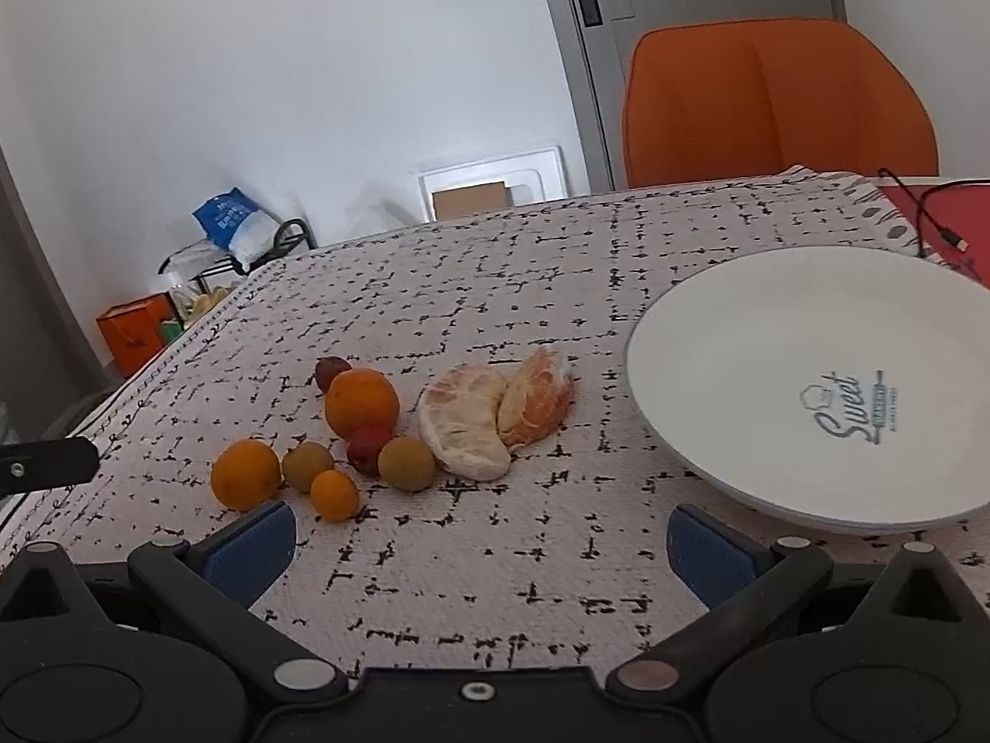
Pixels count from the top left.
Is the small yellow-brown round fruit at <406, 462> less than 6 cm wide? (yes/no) Yes
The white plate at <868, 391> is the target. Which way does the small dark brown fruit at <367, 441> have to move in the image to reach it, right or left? Right
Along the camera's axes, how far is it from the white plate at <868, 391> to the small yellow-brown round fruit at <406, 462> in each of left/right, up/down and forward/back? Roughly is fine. 22 cm to the left, 3 cm down, 3 cm forward
